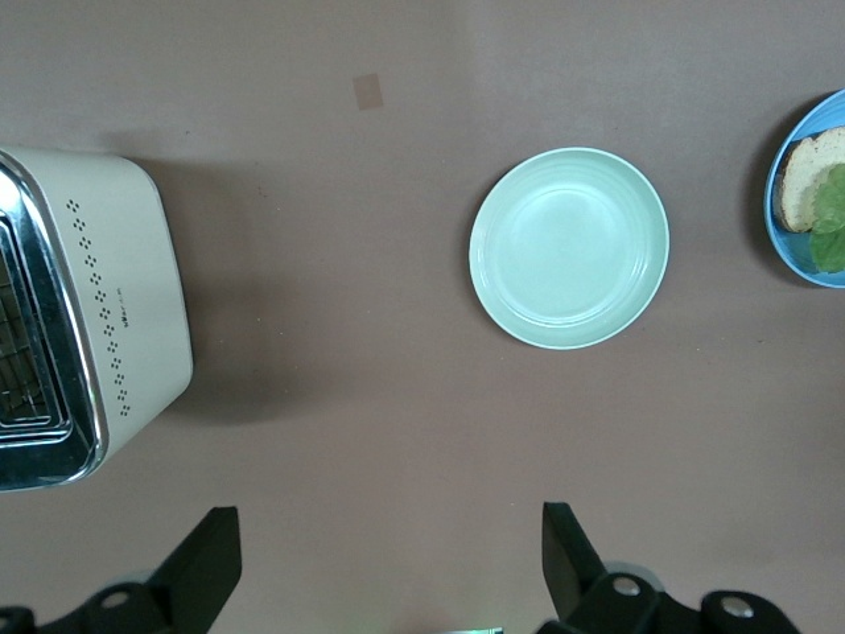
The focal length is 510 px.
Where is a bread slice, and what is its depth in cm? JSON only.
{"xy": [808, 164], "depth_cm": 49.6}
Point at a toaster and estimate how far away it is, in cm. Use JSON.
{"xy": [95, 340], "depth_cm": 36.9}
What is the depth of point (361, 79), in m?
0.479
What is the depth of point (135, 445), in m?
0.569
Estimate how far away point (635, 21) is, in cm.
47.4
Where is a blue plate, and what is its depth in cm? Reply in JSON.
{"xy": [823, 115], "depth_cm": 49.0}
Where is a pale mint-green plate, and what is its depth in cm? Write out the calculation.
Position in the image: (571, 231)
Edge pixels: (569, 148), (569, 348)
Size in the image = 348 − 148 = 200 px
True size ≈ 19.9 cm
Depth = focal length × true size / size in the image = 510 × 19.9 / 200 = 50.7 cm
